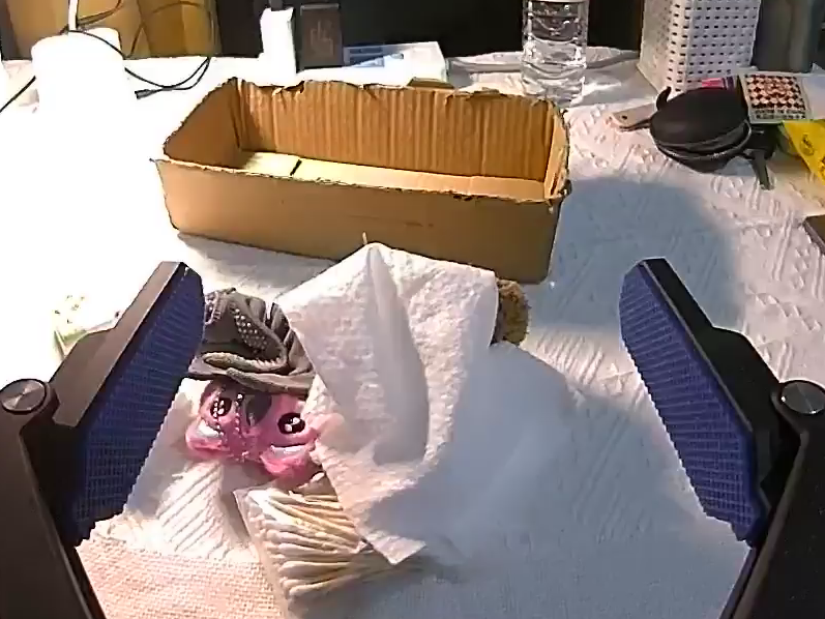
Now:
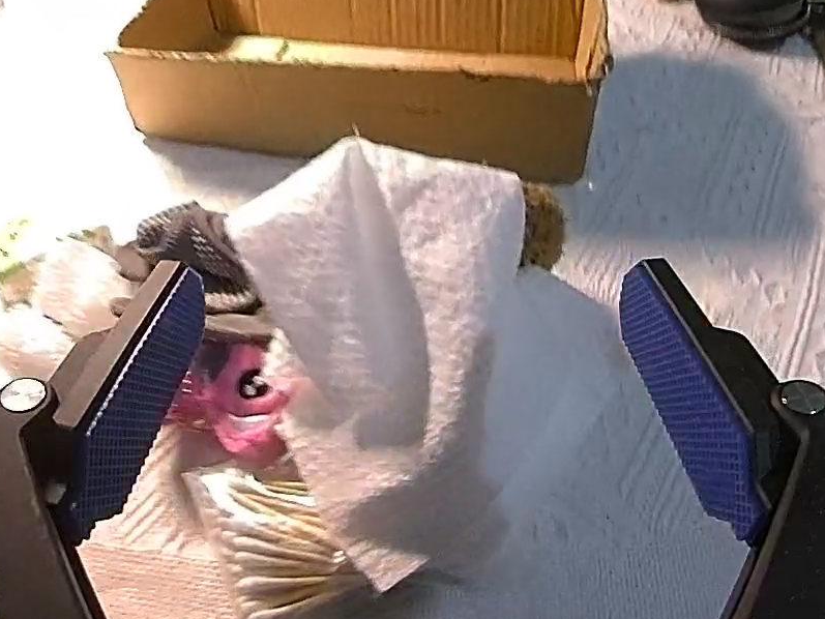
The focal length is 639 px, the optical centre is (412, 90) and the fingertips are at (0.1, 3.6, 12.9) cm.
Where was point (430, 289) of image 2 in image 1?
[429, 350]
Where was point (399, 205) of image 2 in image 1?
[407, 292]
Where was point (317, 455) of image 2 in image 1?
[343, 471]
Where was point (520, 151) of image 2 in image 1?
[496, 257]
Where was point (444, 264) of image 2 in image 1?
[439, 333]
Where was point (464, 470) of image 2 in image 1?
[453, 479]
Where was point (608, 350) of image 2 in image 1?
[561, 404]
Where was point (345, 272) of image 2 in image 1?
[368, 338]
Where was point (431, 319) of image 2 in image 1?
[430, 371]
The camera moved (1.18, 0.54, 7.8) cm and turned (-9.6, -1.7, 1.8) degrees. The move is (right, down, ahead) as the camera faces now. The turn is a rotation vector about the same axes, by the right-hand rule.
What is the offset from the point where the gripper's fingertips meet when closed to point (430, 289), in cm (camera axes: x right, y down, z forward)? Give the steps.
Match in image 1: (429, 350)
Lens distortion: too large to triangulate
Depth by eye ≈ 17.8 cm
Right of the camera ≈ 0.5 cm
Down from the camera ≈ 5.7 cm
Offset = (right, down, depth) − fingertips = (0.5, 5.7, 17.8) − (0.1, 3.6, 12.9) = (0.4, 2.1, 4.9) cm
Is that point where the fingertips would close? no
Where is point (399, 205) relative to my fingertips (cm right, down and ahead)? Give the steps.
Match in image 1: (407, 292)
Lens distortion: small
Corrected for the turn = (407, 292) rotated by (9.6, 1.7, -1.8) degrees = (430, 179)
Parallax in x = 430 − 399 = 31 px
Pixels from centre = 430 − 412 = 18 px
Depth = (focal length × move right − pixels from centre × move ahead) ÷ parallax = (639 × 1.18 − 18 × 7.8) ÷ 31 = (754.02 − 140.4) ÷ 31 = 613.62 ÷ 31 = 19.8 cm
Right of the camera = (x − centre x) × depth ÷ focal length = (399 − 412) × 19.8 ÷ 639 = -0.4 cm
Down from the camera = (y − centre y) × depth ÷ focal length = (205 − 90) × 19.8 ÷ 639 = 3.6 cm
Offset = (right, down, depth) − fingertips = (-0.4, 3.6, 19.8) − (0.1, 3.6, 12.9) = (-0.5, 0.0, 6.9) cm
Is that point where the fingertips would close? no
